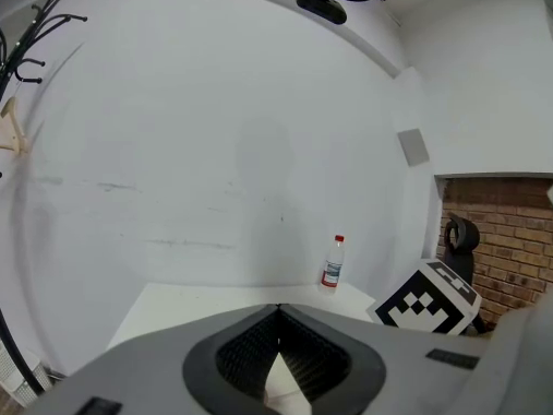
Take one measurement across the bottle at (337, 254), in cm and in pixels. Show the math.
Actual size ~ 20.6 cm
Endpoints: (327, 287), (343, 235)
Apparent size = sqrt((343 - 327)**2 + (287 - 235)**2) = 54 px
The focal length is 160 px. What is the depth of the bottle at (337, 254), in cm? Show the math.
Depth = focal length * actual size / apparent size = 160 * 20.6 / 54 = 61.0 cm
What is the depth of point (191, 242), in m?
0.496
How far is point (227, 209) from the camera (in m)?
0.534
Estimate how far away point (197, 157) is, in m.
0.483
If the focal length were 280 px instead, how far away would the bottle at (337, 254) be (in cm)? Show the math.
Depth = focal length * actual size / apparent size = 280 * 20.6 / 54 = 106.8 cm
